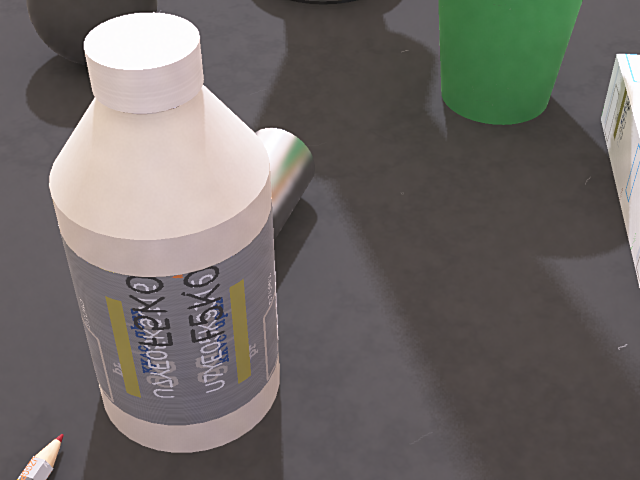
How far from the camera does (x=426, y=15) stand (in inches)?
21.09

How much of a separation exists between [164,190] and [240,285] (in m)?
0.041

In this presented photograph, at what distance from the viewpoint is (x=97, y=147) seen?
0.244m

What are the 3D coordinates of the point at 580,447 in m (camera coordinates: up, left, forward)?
(-0.070, -0.088, 0.307)

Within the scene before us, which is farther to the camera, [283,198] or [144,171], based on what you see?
[283,198]

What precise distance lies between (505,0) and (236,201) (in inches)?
8.05

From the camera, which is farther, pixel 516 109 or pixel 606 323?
pixel 516 109

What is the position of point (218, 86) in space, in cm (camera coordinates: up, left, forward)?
(8.0, 5.3, 47.8)

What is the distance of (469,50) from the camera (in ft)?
1.399

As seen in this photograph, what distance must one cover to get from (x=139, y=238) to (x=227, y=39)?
29.4 cm

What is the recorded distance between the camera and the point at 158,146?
240mm

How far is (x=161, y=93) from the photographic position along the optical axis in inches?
9.20

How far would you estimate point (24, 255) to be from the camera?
0.380m

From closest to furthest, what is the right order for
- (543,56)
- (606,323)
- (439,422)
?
1. (439,422)
2. (606,323)
3. (543,56)

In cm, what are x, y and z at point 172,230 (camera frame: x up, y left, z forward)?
(0.3, 3.9, 24.3)

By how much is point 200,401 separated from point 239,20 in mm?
301

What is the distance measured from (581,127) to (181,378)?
260mm

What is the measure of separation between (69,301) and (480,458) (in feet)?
0.555

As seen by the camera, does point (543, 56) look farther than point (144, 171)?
Yes

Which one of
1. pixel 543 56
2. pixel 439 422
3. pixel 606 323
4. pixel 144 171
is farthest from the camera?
pixel 543 56

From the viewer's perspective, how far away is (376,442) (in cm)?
30.9

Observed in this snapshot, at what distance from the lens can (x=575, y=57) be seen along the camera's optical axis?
0.499m

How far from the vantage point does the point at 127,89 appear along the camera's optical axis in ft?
0.760
